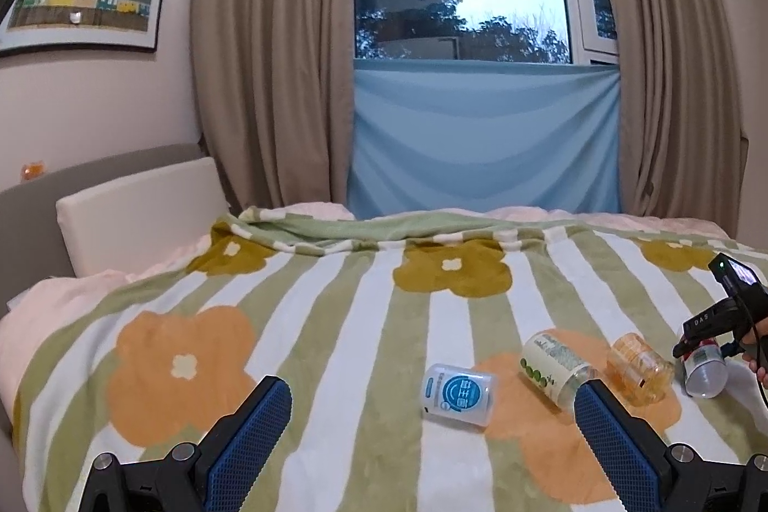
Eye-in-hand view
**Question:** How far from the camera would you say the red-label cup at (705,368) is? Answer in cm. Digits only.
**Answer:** 33.5

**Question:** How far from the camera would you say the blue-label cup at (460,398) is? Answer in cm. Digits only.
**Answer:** 36.7

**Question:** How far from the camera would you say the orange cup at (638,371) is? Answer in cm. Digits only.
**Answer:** 37.1

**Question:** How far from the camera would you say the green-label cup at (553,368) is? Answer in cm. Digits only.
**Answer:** 39.5

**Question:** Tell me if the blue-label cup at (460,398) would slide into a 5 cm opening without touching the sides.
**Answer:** No

